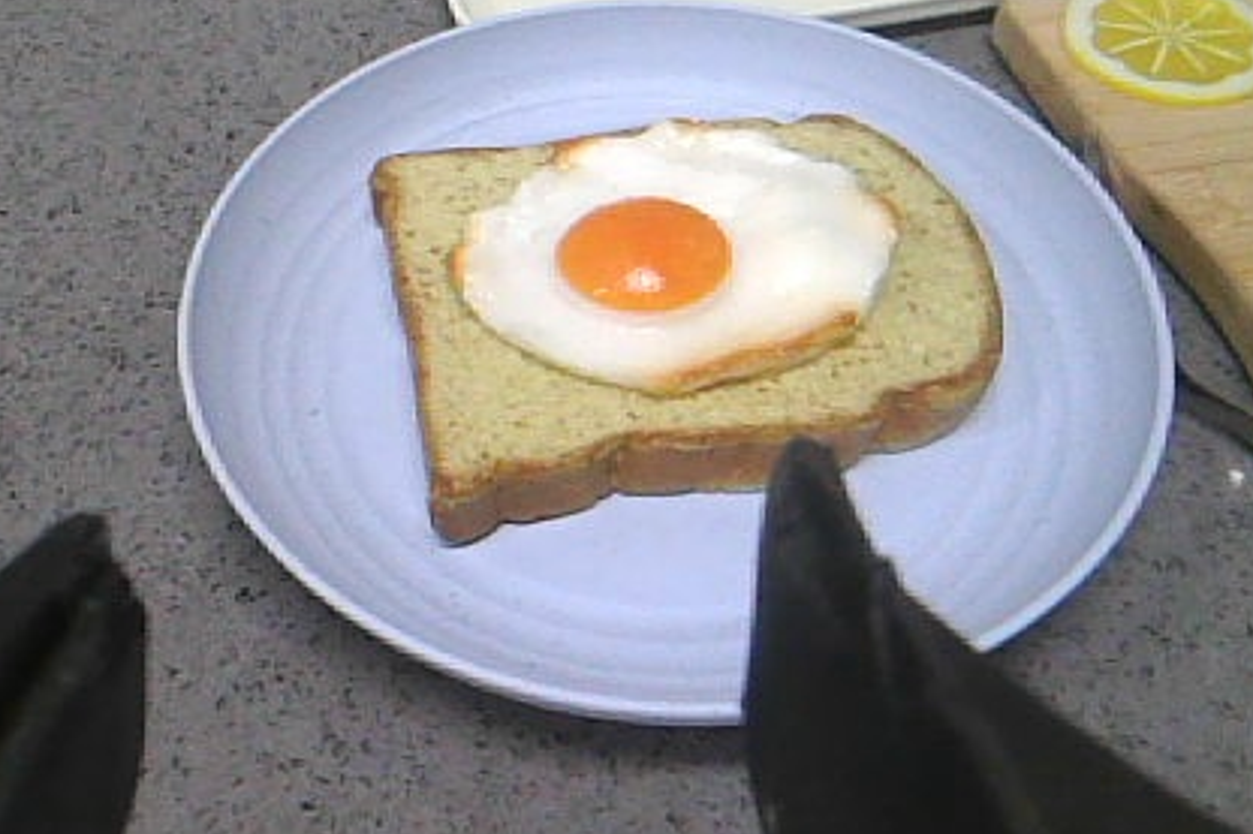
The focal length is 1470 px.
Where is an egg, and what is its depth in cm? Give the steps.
Position in the image: (685, 257)
Endpoints: (465, 300), (892, 212)
Size in the image = √((892 - 465)² + (300 - 212)²) = 436 px
Real size ≈ 10.5 cm
Distance = focal length × real size / size in the image = 1470 × 10.5 / 436 = 35.4 cm
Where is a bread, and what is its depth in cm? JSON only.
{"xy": [528, 441], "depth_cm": 32.4}
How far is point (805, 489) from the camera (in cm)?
11.6
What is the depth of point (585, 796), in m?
0.292
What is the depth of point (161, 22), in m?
0.484
